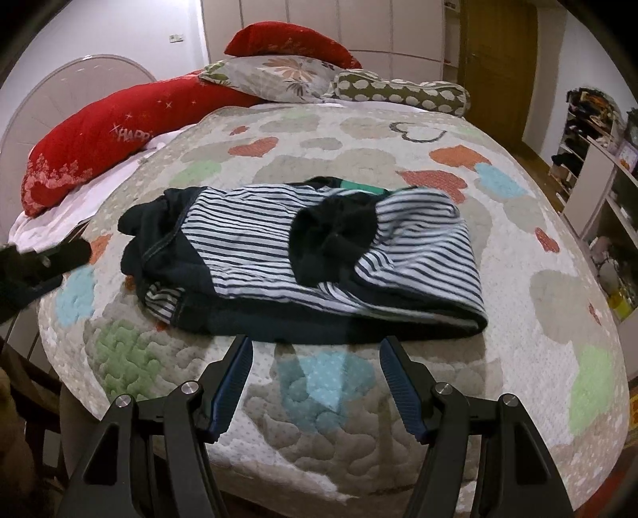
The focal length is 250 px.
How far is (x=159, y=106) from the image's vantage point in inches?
19.01

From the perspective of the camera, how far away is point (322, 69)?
25.33 inches

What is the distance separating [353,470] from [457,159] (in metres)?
0.41

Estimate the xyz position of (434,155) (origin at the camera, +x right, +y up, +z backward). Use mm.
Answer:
(186, 185, -317)

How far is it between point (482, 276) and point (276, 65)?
0.80 meters

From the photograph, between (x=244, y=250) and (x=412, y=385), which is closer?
(x=412, y=385)

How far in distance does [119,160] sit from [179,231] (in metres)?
0.65

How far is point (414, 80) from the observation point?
1404 millimetres

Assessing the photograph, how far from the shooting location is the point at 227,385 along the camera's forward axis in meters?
0.08

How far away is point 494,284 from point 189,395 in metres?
0.22

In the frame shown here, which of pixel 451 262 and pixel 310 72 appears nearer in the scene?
pixel 451 262

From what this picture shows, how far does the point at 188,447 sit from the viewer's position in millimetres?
47

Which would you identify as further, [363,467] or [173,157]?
[173,157]

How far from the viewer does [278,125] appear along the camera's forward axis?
17.14 inches

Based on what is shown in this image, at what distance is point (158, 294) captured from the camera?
166 mm

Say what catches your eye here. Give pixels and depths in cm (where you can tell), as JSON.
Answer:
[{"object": "spotted bolster", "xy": [403, 94], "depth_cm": 52.3}, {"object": "heart-patterned quilt", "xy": [395, 419]}, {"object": "pants", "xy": [303, 255], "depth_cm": 17.3}, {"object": "floral pillow", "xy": [275, 76], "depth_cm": 53.7}, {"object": "wooden door", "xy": [499, 68]}]

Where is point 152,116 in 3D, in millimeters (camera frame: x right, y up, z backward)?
(-475, 464, -488)

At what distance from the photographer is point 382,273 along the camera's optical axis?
0.14 meters
